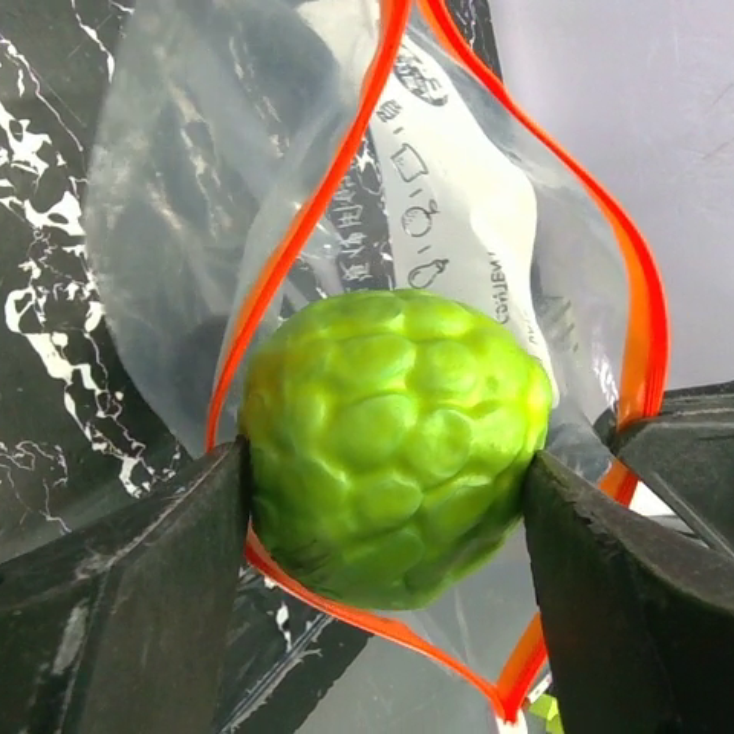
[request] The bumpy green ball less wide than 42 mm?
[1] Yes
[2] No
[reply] [2] No
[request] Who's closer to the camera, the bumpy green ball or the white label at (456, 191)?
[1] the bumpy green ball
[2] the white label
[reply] [1] the bumpy green ball
